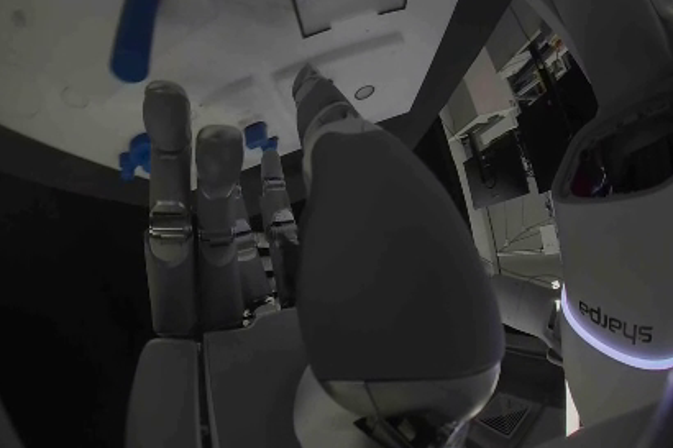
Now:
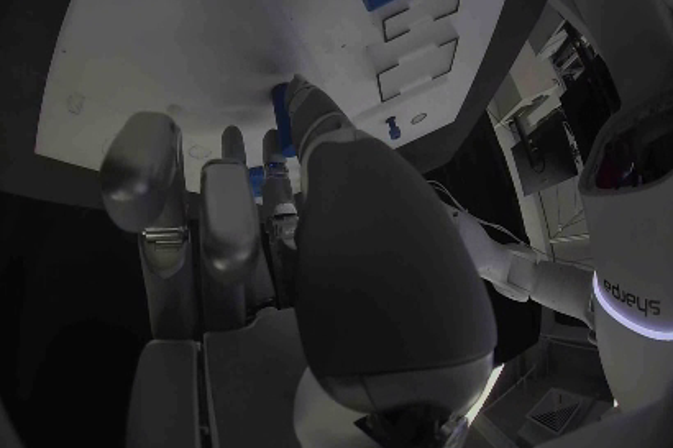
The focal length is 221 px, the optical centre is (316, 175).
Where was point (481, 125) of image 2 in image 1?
[435, 131]
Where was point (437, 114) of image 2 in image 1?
[388, 92]
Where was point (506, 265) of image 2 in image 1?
hidden
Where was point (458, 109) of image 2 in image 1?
[414, 94]
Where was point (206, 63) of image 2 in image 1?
out of view
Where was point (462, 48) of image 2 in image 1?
out of view
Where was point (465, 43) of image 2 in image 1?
out of view
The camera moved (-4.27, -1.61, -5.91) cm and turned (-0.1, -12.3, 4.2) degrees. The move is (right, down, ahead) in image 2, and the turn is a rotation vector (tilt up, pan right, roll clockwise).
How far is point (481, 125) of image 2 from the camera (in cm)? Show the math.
In image 1: (435, 131)
Lens distortion: too large to triangulate
Depth by eye ≈ 118.2 cm
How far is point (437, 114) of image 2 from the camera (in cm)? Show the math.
In image 1: (388, 92)
Lens distortion: too large to triangulate
Depth by eye ≈ 28.6 cm
